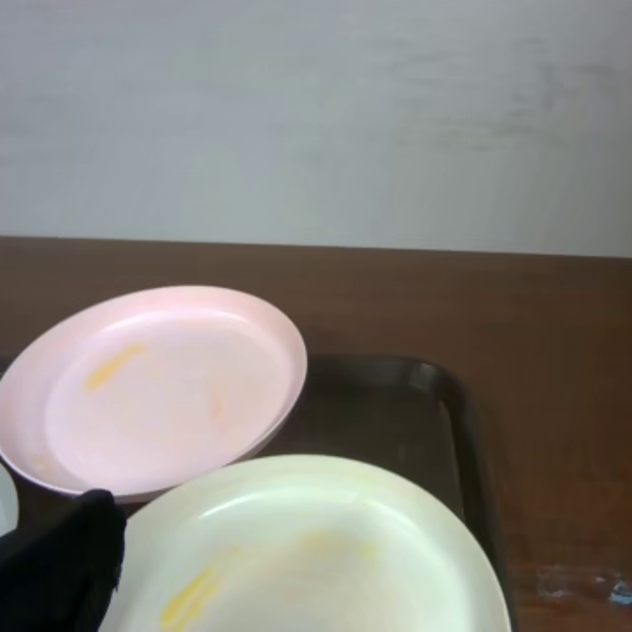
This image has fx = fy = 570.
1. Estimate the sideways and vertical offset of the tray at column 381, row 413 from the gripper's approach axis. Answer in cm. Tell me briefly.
Move 1 cm left and 15 cm down.
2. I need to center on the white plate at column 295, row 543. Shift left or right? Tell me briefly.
My answer: left.
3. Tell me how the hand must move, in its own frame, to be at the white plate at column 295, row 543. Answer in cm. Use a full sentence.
The gripper should go 5 cm left, 15 cm down and 14 cm forward.
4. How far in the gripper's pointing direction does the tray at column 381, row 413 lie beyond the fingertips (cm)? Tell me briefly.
It's 25 cm.
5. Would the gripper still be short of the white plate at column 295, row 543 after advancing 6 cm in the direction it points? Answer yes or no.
Yes.
